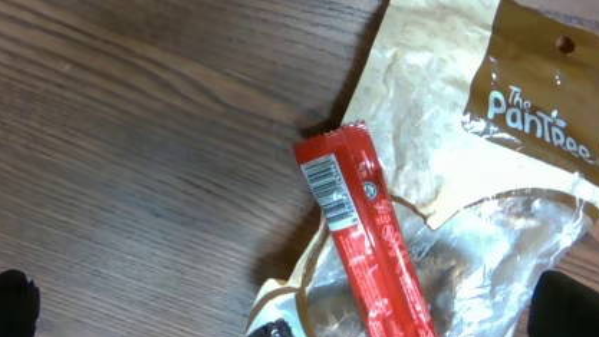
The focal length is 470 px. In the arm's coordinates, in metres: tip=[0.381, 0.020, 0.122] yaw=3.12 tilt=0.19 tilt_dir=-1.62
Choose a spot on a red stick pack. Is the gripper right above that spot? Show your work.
Red stick pack: at (338, 159)
Going straight down, the gripper lands at: (271, 134)
Gap right in the picture ~ 0.028 m
Gap up in the picture ~ -0.006 m
Picture right, in the arm's axes = (cos(yaw), sin(yaw)) = (cos(3.12), sin(3.12)) = (-1.000, 0.022)
Picture up, in the arm's axes = (-sin(yaw), cos(yaw)) = (-0.022, -1.000)
Move = gap right * picture right + gap up * picture up = 0.028 * (-1.000, 0.022) + (-0.006) * (-0.022, -1.000) = (-0.028, 0.007) m
Goal = tip + move = (0.381, 0.020) + (-0.028, 0.007) = (0.353, 0.027) m
Length of the move = sqrt((-0.028)**2 + 0.007**2) = 0.029 m
Lined up (within 0.02 m)? 0.029 >= 0.02, so no
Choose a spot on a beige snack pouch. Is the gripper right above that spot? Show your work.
Beige snack pouch: at (529, 124)
Going straight down, the gripper lands at: (271, 134)
Gap right in the picture ~ 0.106 m
Gap up in the picture ~ 0.012 m
Picture right, in the arm's axes = (cos(yaw), sin(yaw)) = (cos(3.12), sin(3.12)) = (-1.000, 0.022)
Picture up, in the arm's axes = (-sin(yaw), cos(yaw)) = (-0.022, -1.000)
Move = gap right * picture right + gap up * picture up = 0.106 * (-1.000, 0.022) + 0.012 * (-0.022, -1.000) = (-0.106, -0.010) m
Goal = tip + move = (0.381, 0.020) + (-0.106, -0.010) = (0.275, 0.010) m
Length of the move = sqrt((-0.106)**2 + (-0.010)**2) = 0.106 m
Lined up (within 0.02 m)? 0.106 >= 0.02, so no
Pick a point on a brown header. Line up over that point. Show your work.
Brown header: at (549, 86)
Going straight down, the gripper lands at: (271, 134)
Gap right in the picture ~ 0.115 m
Gap up in the picture ~ 0.026 m
Picture right, in the arm's axes = (cos(yaw), sin(yaw)) = (cos(3.12), sin(3.12)) = (-1.000, 0.022)
Picture up, in the arm's axes = (-sin(yaw), cos(yaw)) = (-0.022, -1.000)
Move = gap right * picture right + gap up * picture up = 0.115 * (-1.000, 0.022) + 0.026 * (-0.022, -1.000) = (-0.116, -0.023) m
Goal = tip + move = (0.381, 0.020) + (-0.116, -0.023) = (0.265, -0.003) m
Length of the move = sqrt((-0.116)**2 + (-0.023)**2) = 0.118 m
Lined up before the move (within 0.02 m)? 0.118 >= 0.02, so no
